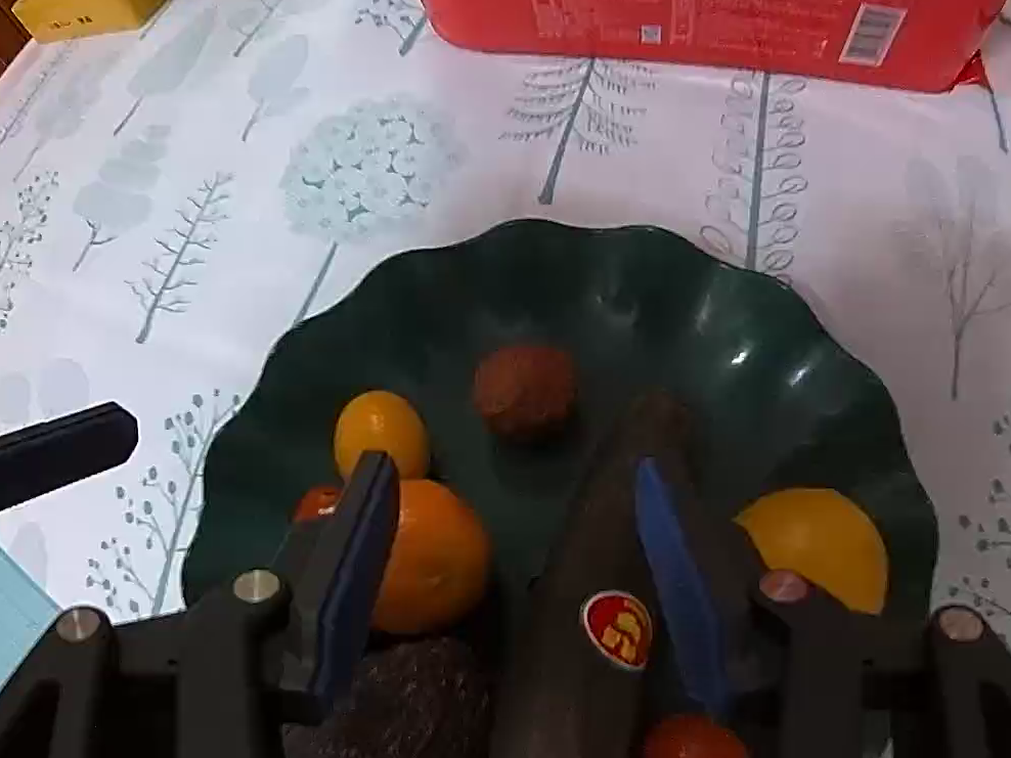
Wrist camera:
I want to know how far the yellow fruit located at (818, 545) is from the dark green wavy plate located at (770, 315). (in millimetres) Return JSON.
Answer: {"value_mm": 81}
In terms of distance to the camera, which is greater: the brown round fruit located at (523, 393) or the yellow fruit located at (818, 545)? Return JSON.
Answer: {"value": "brown round fruit"}
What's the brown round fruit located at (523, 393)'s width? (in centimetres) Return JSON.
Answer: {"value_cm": 3.2}
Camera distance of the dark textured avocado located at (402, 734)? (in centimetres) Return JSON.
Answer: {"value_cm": 12.5}
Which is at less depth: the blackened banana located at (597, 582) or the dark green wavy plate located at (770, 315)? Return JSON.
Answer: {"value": "blackened banana"}
